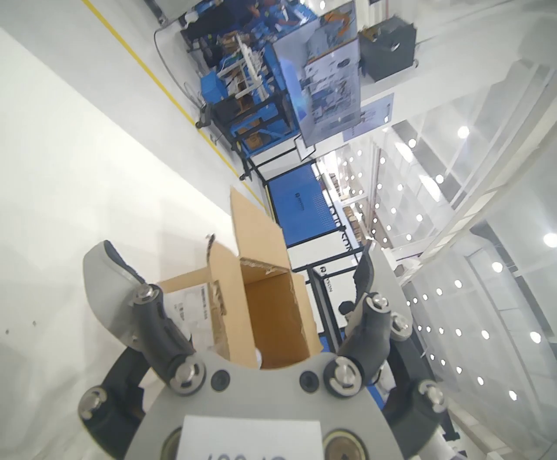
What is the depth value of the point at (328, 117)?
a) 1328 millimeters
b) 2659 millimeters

b

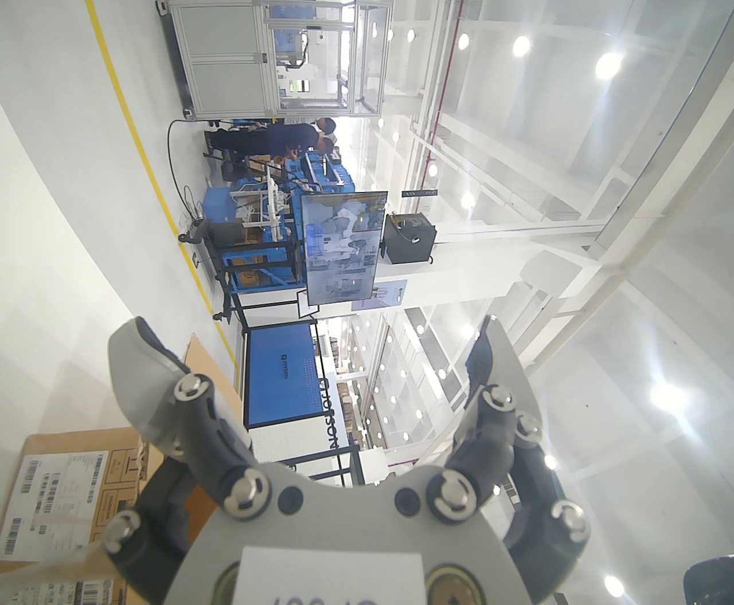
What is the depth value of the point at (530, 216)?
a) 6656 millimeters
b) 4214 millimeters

a

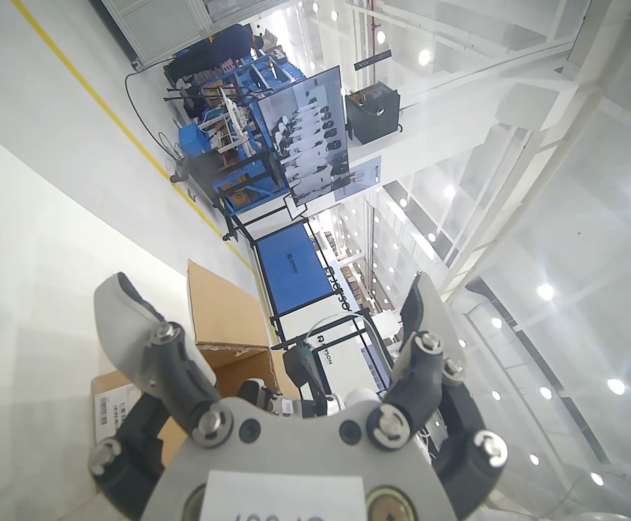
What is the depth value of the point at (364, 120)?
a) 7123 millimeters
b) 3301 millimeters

b

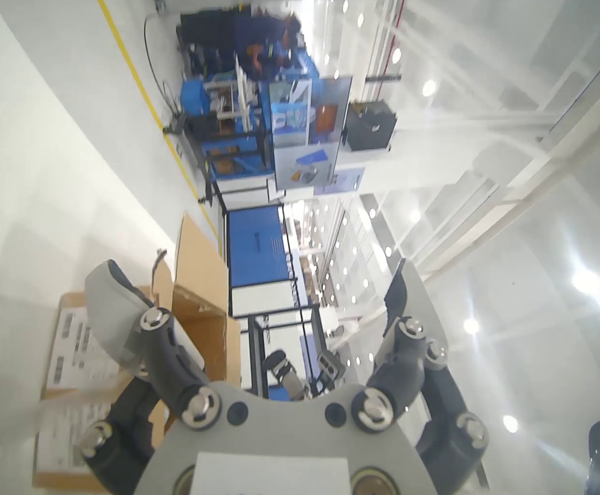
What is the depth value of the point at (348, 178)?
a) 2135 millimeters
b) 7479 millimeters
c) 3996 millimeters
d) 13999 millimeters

c

